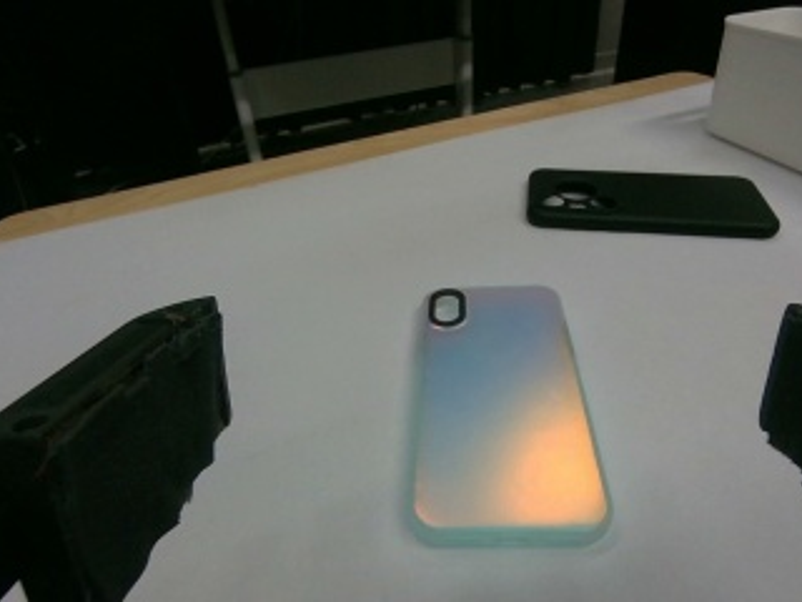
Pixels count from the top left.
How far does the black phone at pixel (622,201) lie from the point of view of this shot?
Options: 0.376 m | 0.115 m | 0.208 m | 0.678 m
0.376 m
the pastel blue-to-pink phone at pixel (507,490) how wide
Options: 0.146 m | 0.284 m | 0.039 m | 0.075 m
0.075 m
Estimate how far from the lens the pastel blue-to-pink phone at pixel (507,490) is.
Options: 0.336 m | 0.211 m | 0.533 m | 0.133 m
0.211 m
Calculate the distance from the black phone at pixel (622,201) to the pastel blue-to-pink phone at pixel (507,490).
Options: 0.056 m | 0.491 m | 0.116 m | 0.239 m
0.239 m
